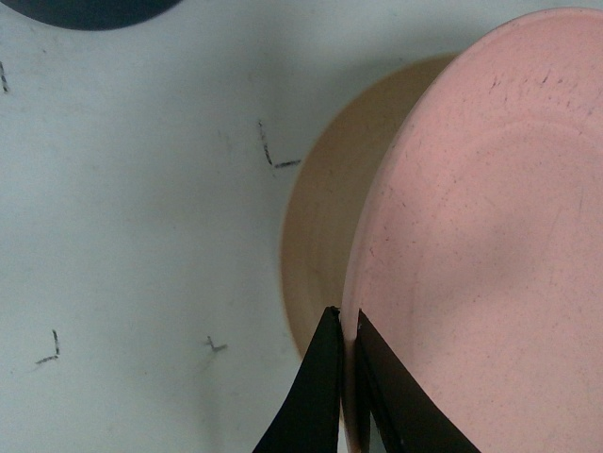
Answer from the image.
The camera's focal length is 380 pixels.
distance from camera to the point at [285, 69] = 21.4 cm
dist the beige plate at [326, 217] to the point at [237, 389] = 10.1 cm
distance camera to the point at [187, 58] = 21.1 cm
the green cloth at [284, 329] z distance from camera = not in frame
